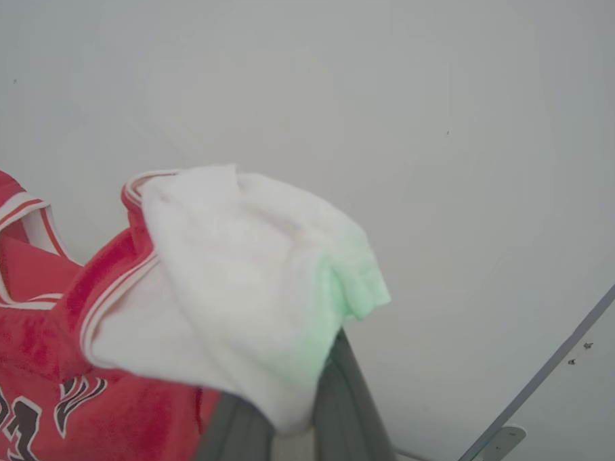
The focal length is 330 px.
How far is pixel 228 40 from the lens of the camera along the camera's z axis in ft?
1.11

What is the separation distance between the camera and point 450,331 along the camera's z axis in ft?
1.53

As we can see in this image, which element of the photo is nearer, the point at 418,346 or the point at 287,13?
the point at 287,13

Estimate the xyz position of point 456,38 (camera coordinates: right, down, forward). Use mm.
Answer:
(138, -178, 316)

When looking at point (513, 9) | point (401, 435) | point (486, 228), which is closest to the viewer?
point (513, 9)

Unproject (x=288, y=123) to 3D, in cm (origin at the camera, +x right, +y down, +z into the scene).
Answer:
(-2.1, -11.5, 36.3)

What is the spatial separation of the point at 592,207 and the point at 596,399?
398 mm

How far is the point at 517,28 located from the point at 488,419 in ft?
1.78

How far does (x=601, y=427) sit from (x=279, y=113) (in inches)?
29.30

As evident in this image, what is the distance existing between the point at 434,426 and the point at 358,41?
584mm

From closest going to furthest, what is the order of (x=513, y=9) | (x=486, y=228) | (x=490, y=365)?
(x=513, y=9), (x=486, y=228), (x=490, y=365)

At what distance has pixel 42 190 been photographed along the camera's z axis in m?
0.46

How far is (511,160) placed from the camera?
1.138 ft

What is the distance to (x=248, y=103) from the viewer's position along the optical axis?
1.174ft

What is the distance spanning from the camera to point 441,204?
1.245ft

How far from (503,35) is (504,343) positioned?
37.0cm

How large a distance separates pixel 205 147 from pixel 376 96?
7.79 inches

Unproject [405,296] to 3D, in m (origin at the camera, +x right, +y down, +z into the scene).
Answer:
(0.126, 0.086, 0.447)

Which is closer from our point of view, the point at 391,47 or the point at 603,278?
the point at 391,47

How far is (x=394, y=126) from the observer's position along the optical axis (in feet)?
1.15

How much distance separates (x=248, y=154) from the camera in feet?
1.26

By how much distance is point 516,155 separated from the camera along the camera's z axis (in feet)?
1.13

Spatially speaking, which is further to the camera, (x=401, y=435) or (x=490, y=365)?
(x=401, y=435)
